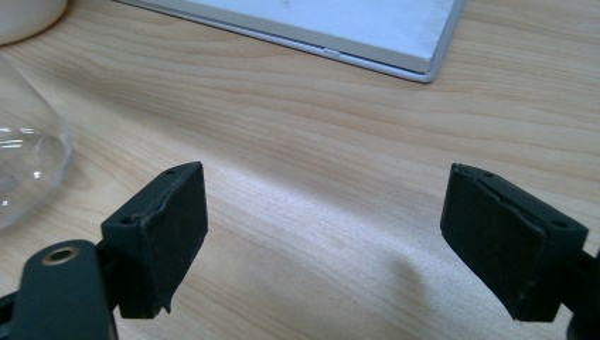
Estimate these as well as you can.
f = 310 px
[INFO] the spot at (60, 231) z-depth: 13.0 cm.
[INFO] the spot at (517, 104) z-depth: 16.1 cm.
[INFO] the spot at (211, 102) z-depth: 17.0 cm.
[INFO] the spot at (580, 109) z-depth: 15.7 cm.
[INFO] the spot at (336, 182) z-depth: 13.8 cm.
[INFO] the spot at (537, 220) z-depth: 6.4 cm.
